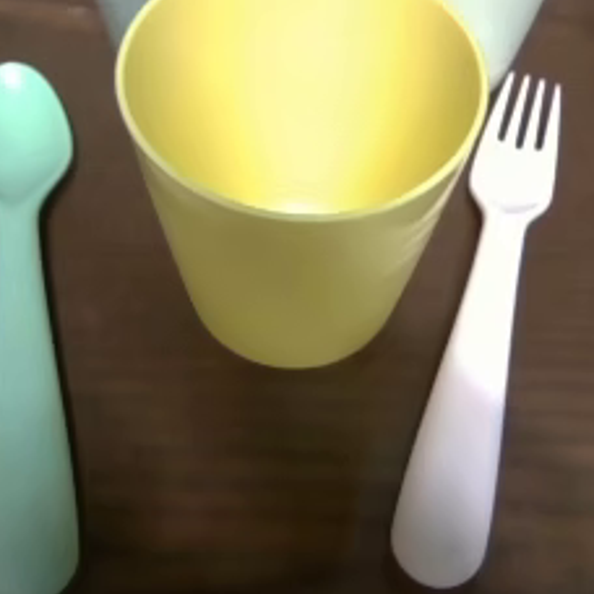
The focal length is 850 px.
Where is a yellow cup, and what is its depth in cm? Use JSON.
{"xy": [298, 63], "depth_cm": 20.8}
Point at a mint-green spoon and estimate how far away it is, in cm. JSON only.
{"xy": [14, 134], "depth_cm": 25.0}
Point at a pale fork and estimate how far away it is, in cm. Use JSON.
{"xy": [449, 493], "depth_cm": 20.2}
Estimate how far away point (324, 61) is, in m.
0.207
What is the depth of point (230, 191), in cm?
23.0
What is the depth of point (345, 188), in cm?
23.8
